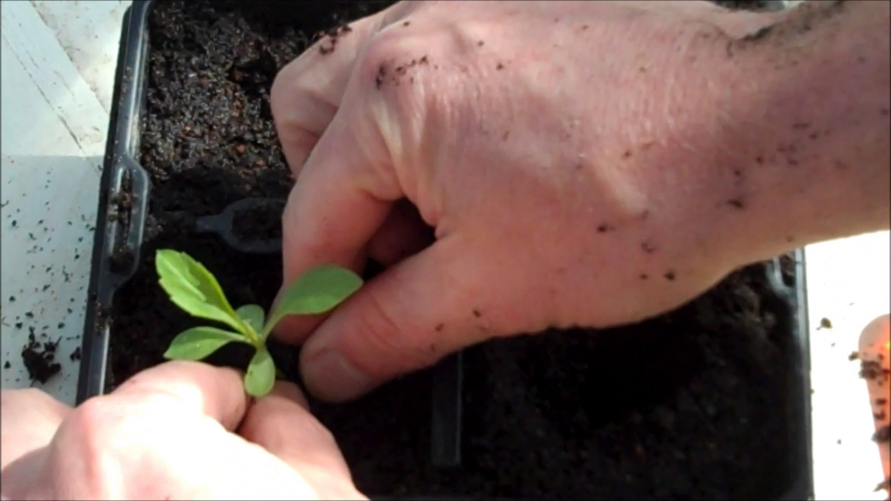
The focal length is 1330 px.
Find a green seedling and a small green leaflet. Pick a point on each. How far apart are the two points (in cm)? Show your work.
Green seedling: at (246, 317), depth ≈ 41.4 cm
Small green leaflet: at (314, 293), depth ≈ 38.8 cm
Difference across the image ≈ 2.5 cm
Depth difference = 41.4 − 38.8 = 2.6 cm
Distance = √(difference across the image² + depth difference²) = √(2.5² + 2.6²) = 3.6 cm
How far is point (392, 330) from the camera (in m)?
0.39
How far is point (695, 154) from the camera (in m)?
0.35
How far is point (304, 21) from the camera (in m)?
0.51
